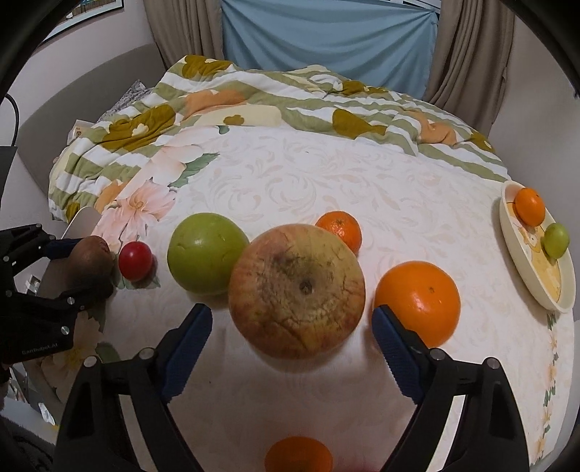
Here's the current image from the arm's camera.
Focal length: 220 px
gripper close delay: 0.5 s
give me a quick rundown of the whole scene Several round fruits in brown, green, orange and red sit on a pale floral cloth, with open black gripper jaws in front of them. A white plate with more fruit is on the right and another black robot part is on the left. Behind are a patterned green, white and orange cloth and a window with blue and grey-brown curtains.
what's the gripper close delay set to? The gripper close delay is 0.5 s.
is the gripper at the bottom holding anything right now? No, its jaws are open and empty.
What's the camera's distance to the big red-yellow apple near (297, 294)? 93 millimetres
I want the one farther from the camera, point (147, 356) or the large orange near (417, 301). The large orange near (417, 301)
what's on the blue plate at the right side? The plate is white, not blue; it holds an orange fruit and a green fruit.
